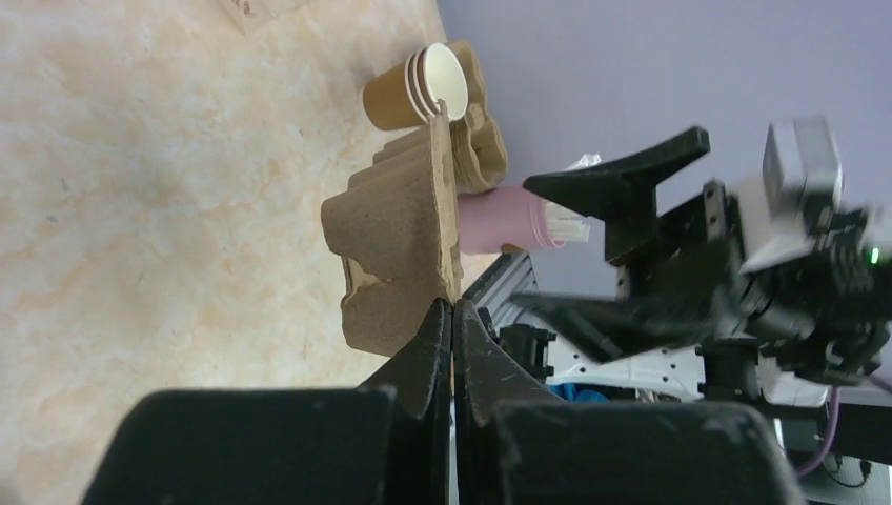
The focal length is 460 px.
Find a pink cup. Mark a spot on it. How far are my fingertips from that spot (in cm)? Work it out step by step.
Where the fingertips would meet: pixel (453, 311), depth ≈ 14.9 cm
Pink cup: pixel (500, 213), depth ≈ 68.0 cm
Ahead = object depth − fingertip depth = 68.0 − 14.9 = 53.1 cm
Right of the fingertips ≈ 7.0 cm
Down from the fingertips ≈ -7.8 cm
Straight-line distance = √(ahead² + right² + down²) = √(53.1² + 7.0² + (-7.8)²) = 54.1 cm
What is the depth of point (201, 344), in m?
0.39
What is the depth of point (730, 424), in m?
0.03
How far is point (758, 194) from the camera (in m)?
0.26
